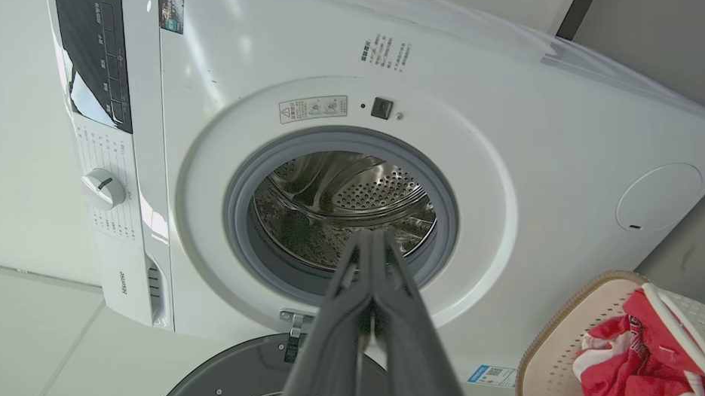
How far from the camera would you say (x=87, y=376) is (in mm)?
1119

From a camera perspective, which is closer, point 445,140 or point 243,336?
point 445,140

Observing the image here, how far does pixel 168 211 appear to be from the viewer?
0.526 meters

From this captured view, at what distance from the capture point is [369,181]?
935mm

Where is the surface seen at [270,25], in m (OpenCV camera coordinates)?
(-0.081, -0.171, 0.380)

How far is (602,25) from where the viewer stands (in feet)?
2.661

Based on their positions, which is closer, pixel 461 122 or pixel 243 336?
pixel 461 122

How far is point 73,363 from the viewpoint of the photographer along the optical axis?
3.769 feet

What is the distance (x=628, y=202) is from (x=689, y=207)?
0.313 ft

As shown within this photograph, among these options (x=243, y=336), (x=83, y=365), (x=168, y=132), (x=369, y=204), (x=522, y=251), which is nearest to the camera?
(x=168, y=132)

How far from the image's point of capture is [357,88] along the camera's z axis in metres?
0.429

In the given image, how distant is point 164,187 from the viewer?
50.5 centimetres

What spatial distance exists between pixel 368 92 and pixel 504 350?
0.545 meters

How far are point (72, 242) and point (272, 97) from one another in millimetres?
1353

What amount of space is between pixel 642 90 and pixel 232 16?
449 millimetres

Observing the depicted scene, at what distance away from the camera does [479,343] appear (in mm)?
664

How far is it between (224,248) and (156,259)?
10.4 cm

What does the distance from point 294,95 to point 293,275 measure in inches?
13.02

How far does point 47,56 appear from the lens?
100.5cm

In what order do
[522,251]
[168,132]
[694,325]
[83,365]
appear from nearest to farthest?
[694,325], [168,132], [522,251], [83,365]

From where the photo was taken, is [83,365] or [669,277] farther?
[83,365]

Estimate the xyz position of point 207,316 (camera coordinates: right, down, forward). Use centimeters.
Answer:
(-25.3, 20.7, 64.5)

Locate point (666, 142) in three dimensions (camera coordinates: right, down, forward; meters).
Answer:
(0.379, -0.068, 0.432)
